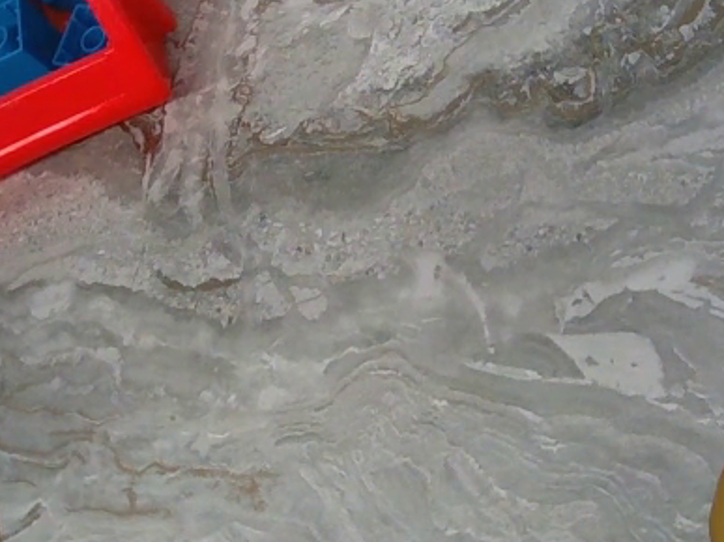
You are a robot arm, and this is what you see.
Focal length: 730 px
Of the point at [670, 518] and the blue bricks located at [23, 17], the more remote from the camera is the blue bricks located at [23, 17].
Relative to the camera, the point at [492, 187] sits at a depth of 27 centimetres.
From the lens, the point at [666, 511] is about 22 centimetres away.
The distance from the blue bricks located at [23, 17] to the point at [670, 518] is 33 centimetres.
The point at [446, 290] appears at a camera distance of 26 centimetres.
